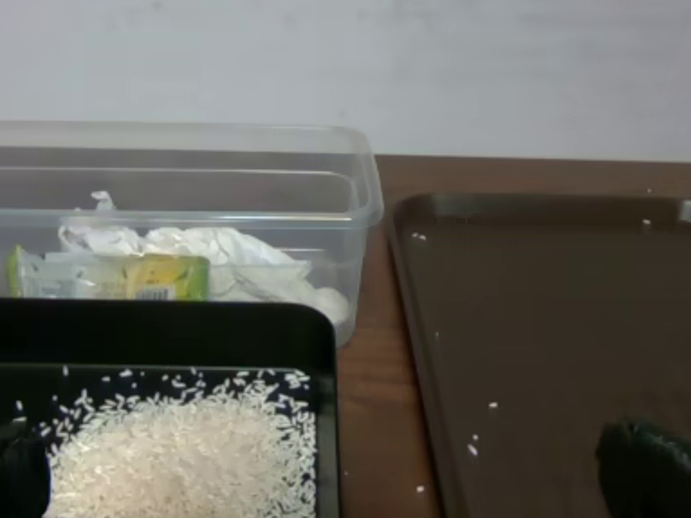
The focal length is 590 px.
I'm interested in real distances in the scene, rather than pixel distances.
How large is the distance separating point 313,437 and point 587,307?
0.22m

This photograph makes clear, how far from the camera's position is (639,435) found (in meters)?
0.09

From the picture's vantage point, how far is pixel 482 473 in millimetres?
290

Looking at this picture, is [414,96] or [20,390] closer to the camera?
[20,390]

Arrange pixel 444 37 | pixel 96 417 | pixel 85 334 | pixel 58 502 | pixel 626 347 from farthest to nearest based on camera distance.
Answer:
pixel 444 37
pixel 626 347
pixel 85 334
pixel 96 417
pixel 58 502

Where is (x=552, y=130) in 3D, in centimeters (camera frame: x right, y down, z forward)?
(21.5, -13.4, 61.5)

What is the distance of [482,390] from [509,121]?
358mm

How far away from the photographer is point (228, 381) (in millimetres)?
332

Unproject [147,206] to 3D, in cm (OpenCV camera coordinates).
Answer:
(-14.6, -3.8, 42.3)

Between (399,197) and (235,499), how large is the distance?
32.9 centimetres

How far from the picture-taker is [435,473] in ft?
0.95

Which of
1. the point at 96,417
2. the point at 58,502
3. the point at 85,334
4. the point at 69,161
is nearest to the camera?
the point at 58,502

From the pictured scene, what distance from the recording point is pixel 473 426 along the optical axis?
1.032 ft

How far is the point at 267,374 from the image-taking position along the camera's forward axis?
339 mm

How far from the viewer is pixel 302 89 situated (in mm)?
582

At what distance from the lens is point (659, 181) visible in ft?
1.93

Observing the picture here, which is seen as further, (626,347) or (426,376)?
(626,347)

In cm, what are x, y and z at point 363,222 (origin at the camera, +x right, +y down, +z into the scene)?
(0.9, -1.9, 30.6)

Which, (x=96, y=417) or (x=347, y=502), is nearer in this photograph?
(x=347, y=502)

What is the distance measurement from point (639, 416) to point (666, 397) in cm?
2.6

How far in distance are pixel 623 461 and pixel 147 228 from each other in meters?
0.27

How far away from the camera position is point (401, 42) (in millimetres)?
561

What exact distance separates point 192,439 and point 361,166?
0.617ft
